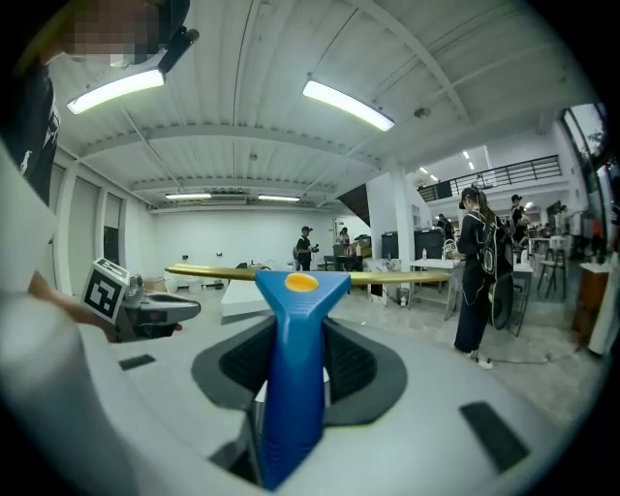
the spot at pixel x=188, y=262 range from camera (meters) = 3.917
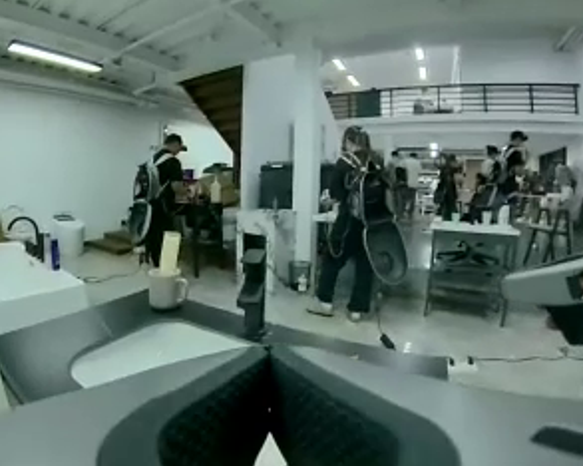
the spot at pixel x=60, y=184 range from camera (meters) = 3.739
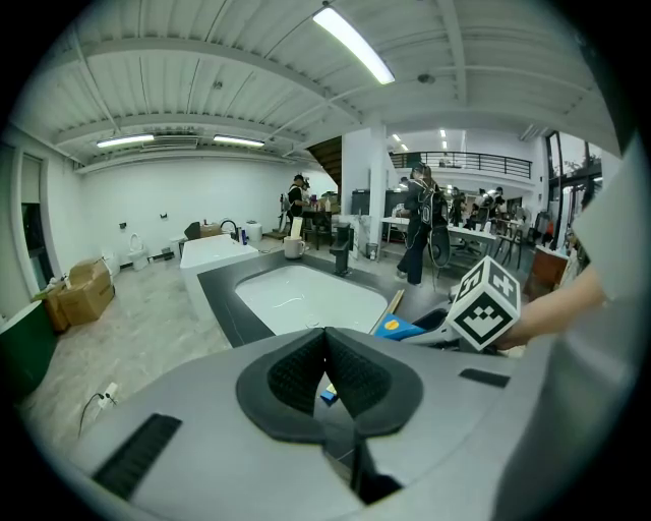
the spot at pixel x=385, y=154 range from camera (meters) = 2.484
